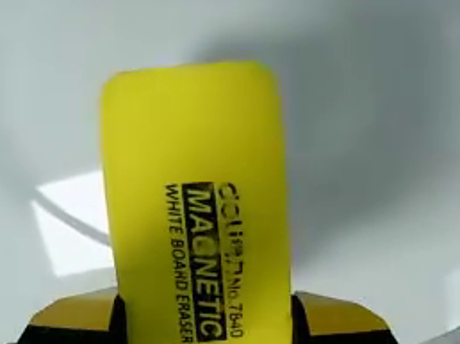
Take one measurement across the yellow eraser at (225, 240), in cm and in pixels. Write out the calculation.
Real size ≈ 4.6 cm
Edge pixels: (113, 247), (288, 237)
Size in the image = √((288 − 113)² + (247 − 237)²) = 175 px
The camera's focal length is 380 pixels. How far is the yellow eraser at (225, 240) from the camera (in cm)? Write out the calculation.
Depth = focal length × real size / size in the image = 380 × 4.6 / 175 = 10.0 cm
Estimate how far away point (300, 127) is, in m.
0.167
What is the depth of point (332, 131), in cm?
16.7
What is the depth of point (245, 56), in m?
0.166
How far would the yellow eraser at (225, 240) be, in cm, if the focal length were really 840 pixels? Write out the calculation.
Depth = focal length × real size / size in the image = 840 × 4.6 / 175 = 22.1 cm
